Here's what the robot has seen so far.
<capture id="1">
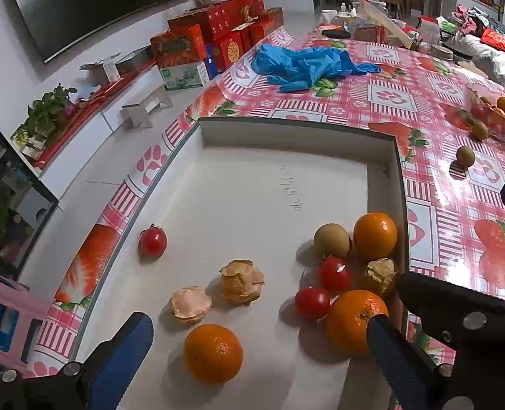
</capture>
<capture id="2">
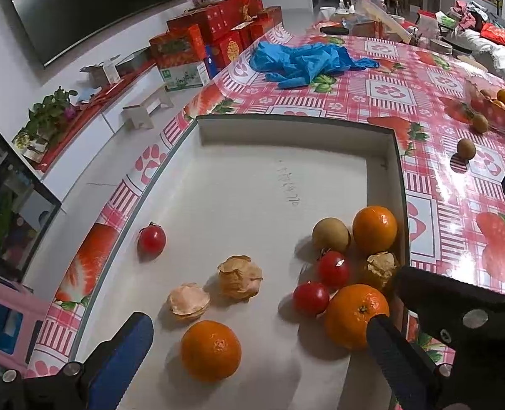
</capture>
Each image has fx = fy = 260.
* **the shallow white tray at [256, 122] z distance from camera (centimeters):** 25.9
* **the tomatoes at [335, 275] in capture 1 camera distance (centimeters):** 15.5
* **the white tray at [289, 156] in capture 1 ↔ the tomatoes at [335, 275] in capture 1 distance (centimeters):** 14.2
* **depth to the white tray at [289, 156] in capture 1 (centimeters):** 25.9
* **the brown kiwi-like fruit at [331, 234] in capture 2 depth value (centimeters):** 16.6
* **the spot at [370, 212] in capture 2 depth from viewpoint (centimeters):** 16.0
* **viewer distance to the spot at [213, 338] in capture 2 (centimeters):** 12.8
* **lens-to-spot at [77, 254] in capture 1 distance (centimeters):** 18.1
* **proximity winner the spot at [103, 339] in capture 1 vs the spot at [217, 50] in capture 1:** spot at [103, 339] in capture 1
